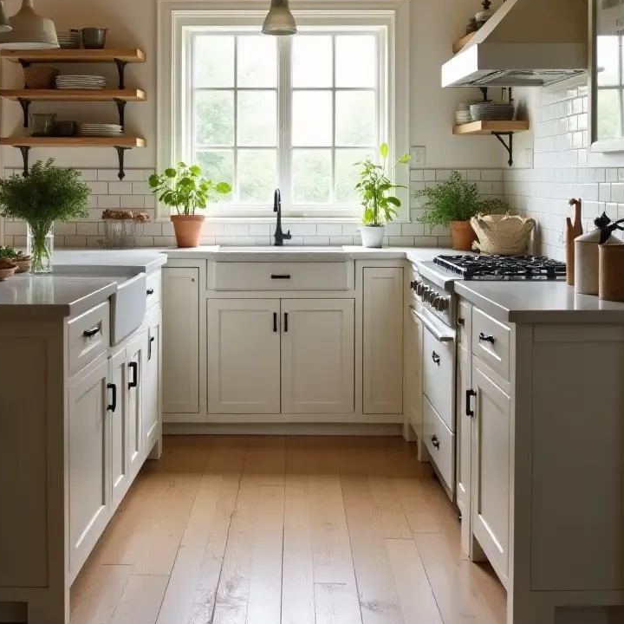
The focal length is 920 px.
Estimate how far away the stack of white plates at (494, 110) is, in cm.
483.2
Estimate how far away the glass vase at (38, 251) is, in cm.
354.5
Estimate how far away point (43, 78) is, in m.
5.164
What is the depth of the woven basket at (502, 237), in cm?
447.7
